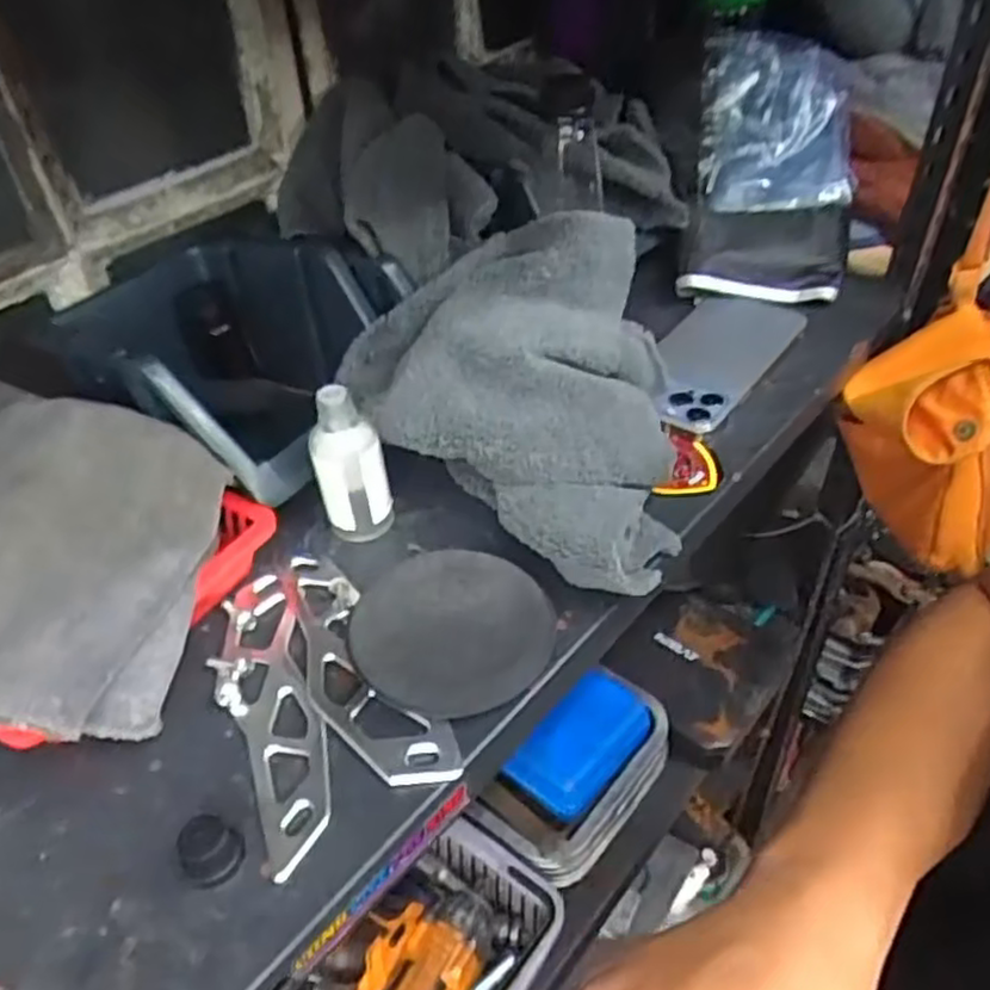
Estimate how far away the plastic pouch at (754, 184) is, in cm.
62.5
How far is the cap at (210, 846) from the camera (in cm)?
34.0
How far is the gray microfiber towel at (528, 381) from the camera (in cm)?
46.4
